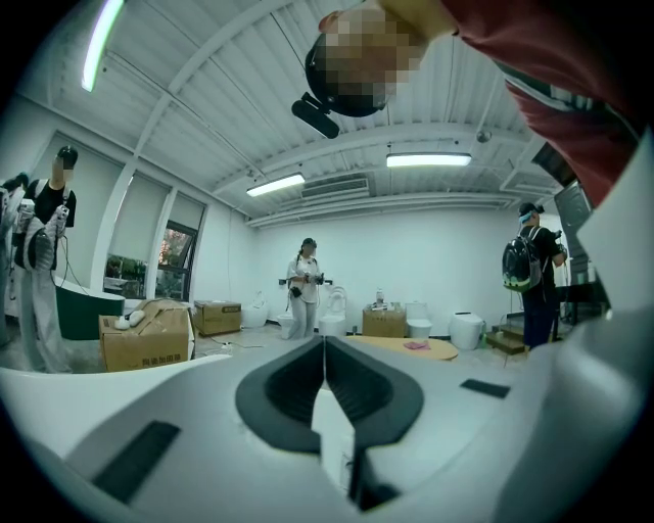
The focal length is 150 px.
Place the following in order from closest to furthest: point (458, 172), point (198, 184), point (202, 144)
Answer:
point (202, 144) < point (458, 172) < point (198, 184)

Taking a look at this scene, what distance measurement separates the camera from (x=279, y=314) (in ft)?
11.232

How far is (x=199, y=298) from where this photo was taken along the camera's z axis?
99.50 inches

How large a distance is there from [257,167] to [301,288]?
1968 mm

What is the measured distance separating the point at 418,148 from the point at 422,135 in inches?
16.43

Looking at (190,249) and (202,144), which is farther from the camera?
(190,249)

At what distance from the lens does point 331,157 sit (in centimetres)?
216.9

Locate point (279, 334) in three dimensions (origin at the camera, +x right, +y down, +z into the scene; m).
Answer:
(-0.908, 1.423, 2.709)

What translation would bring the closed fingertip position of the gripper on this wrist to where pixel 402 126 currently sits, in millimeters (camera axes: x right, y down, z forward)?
(928, -1732, 1327)

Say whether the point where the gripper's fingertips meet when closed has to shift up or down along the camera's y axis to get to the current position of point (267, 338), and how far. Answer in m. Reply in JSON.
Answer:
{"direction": "down", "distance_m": 1.297}

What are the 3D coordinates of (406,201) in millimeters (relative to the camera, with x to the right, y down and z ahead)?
(1463, -1088, 2558)

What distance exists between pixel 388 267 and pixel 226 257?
11.544ft

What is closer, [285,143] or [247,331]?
[285,143]

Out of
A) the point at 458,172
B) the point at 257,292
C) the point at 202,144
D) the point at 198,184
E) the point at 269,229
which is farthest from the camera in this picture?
the point at 269,229

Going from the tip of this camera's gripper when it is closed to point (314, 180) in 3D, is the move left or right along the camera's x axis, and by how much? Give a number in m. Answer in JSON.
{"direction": "left", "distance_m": 0.222}

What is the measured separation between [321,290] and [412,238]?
2.124 m

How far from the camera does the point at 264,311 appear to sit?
126.44 inches

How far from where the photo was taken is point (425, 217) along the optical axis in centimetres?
272.8

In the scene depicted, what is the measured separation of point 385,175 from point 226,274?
12.773ft

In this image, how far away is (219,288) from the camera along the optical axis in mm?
2950

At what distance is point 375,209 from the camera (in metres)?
3.062

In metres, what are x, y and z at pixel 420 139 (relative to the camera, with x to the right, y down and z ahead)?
(1.287, -1.671, 1.595)

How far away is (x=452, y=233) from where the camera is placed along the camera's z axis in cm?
248.6

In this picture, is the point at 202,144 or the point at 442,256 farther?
the point at 442,256

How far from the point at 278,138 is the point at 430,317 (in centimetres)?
379.6

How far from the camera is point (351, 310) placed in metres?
2.911

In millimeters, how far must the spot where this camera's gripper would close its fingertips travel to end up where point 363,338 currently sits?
1476
